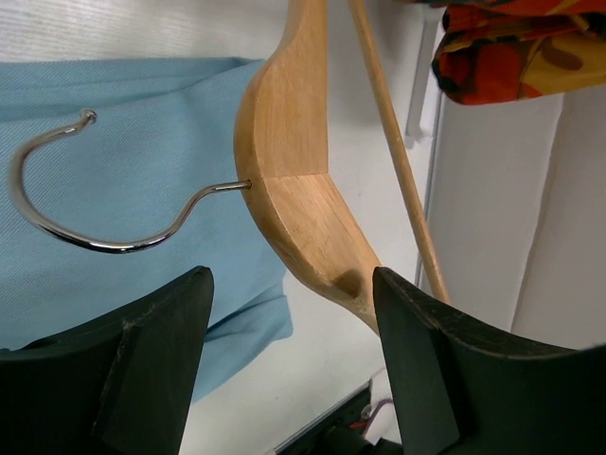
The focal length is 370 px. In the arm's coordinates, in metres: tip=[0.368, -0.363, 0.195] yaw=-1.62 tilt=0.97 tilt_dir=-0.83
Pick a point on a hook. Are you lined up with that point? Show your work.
Hook: pixel (22, 201)
Spot straight below the gripper: (291, 273)
Gap right in the image ≈ -0.060 m
Gap up in the image ≈ 0.019 m
Image right, in the arm's axes = (cos(yaw), sin(yaw)) = (cos(-1.62), sin(-1.62)) = (-0.049, -0.999)
Image up, in the arm's axes = (-sin(yaw), cos(yaw)) = (0.999, -0.049)
Move = gap right × image right + gap up × image up = -0.060 × (-0.049, -0.999) + 0.019 × (0.999, -0.049) = (0.022, 0.059) m
Target = tip + move = (0.368, -0.363) + (0.022, 0.059) = (0.390, -0.304) m
Length of the move = √(0.022² + 0.059²) = 0.063 m
Lined up (within 0.02 m)? 0.063 ≥ 0.02, so no
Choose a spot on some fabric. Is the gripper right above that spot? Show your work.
Fabric: pixel (116, 180)
Spot straight below the gripper: (291, 273)
Gap right in the image ≈ -0.005 m
Gap up in the image ≈ 0.025 m
Image right, in the arm's axes = (cos(yaw), sin(yaw)) = (cos(-1.62), sin(-1.62)) = (-0.049, -0.999)
Image up, in the arm's axes = (-sin(yaw), cos(yaw)) = (0.999, -0.049)
Move = gap right × image right + gap up × image up = -0.005 × (-0.049, -0.999) + 0.025 × (0.999, -0.049) = (0.025, 0.004) m
Target = tip + move = (0.368, -0.363) + (0.025, 0.004) = (0.393, -0.359) m
Length of the move = √(0.025² + 0.004²) = 0.025 m
Lined up (within 0.02 m)? 0.025 ≥ 0.02, so no
